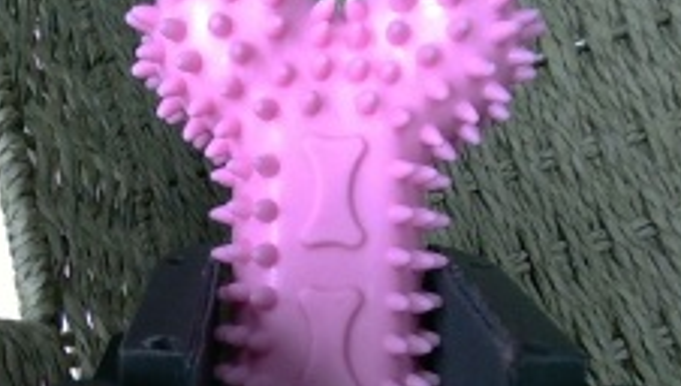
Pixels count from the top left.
Give me the depth of the surface at (540,191).
a. 303 mm b. 512 mm c. 179 mm d. 106 mm

c

How much distance separates the camera from the surface at (266,209)?
a. 75 mm b. 40 mm c. 21 mm d. 11 mm

a

Estimate the distance from the camera to the surface at (646,104).
a. 181 mm b. 43 mm c. 89 mm d. 368 mm

a

How much distance separates the camera from the surface at (73,315)?
a. 117 mm b. 62 mm

a

What is the distance between the surface at (351,245) and the surface at (290,260), measured point to point? Roughly is fine.

7 mm

Would you say the surface at (351,245) sits under 36 mm away from the camera?
a. Yes b. No

b

Tell me how far into the scene the surface at (568,315) sits, measured from the camera.
a. 173 mm b. 36 mm c. 79 mm

a

the depth at the surface at (290,260)?
a. 13 mm b. 75 mm c. 23 mm d. 42 mm

b

